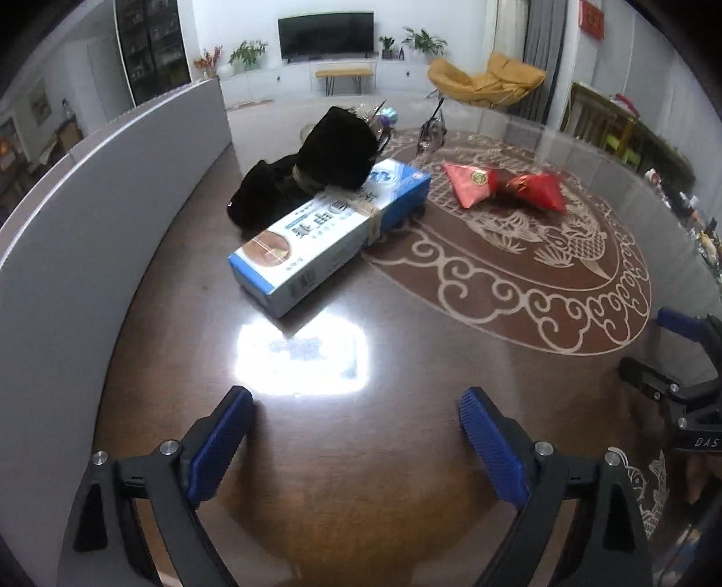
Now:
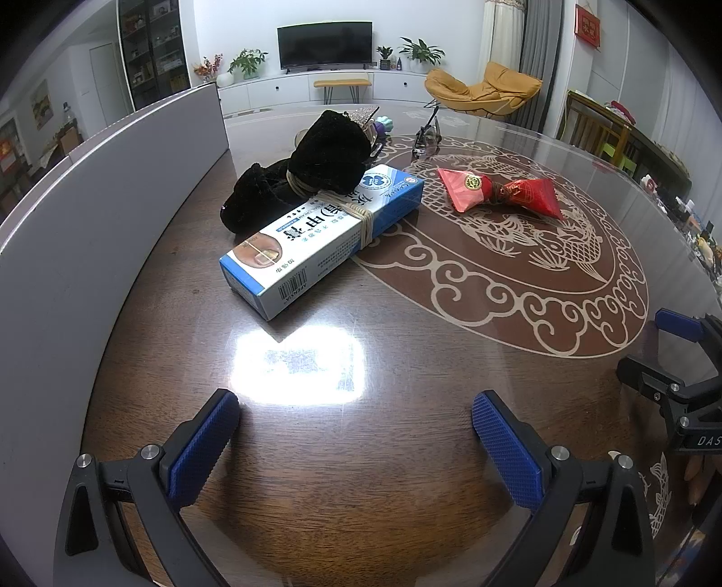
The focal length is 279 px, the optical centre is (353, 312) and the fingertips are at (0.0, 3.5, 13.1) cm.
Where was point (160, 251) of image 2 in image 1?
[167, 247]
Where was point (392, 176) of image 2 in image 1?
[399, 172]
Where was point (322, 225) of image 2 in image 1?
[330, 222]
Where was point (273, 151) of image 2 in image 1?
[277, 144]
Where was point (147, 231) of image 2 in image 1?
[153, 227]
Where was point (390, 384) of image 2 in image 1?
[398, 381]
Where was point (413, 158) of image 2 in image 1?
[418, 152]
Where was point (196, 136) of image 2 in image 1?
[201, 131]
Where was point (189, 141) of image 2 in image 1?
[194, 136]
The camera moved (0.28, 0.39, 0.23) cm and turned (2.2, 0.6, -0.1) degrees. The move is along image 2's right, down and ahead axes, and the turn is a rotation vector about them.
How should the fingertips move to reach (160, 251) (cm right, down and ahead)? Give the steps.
In image 1: (167, 247)
Lens distortion: too large to triangulate
Depth by eye ≈ 16.6 cm
Right of the camera ≈ -14.2 cm
Down from the camera ≈ -4.5 cm
From the fingertips = (right, down, depth) - fingertips = (-14.2, -4.5, 16.6) - (0.0, 3.5, 13.1) = (-14.2, -8.0, 3.5) cm
Would the fingertips close on that exact spot? no
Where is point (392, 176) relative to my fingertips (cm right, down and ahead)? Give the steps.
In image 1: (399, 172)
Lens distortion: too large to triangulate
Depth by eye ≈ 16.7 cm
Right of the camera ≈ 2.6 cm
Down from the camera ≈ -9.0 cm
From the fingertips = (right, down, depth) - fingertips = (2.6, -9.0, 16.7) - (0.0, 3.5, 13.1) = (2.6, -12.5, 3.6) cm
Would the fingertips close on that exact spot? no
